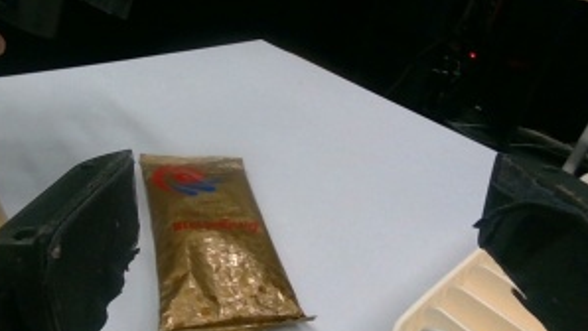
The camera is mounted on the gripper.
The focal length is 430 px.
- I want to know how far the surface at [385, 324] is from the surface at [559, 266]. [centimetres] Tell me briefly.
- A string stretched from the surface at [385, 324] to the surface at [559, 266] would measure 24.3 centimetres.
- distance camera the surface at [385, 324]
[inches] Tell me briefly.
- The camera is separated from the surface at [385, 324] by 11.7 inches.
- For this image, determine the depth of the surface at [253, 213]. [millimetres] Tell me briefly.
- The surface at [253, 213] appears at a camera distance of 338 millimetres.
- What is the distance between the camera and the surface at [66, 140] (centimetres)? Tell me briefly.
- Along the camera's viewing axis, the surface at [66, 140] is 42.0 centimetres out.
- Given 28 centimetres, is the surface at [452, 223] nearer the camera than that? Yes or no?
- no
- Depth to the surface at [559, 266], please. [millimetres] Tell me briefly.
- From the viewpoint of this photo, the surface at [559, 266] is 74 millimetres away.
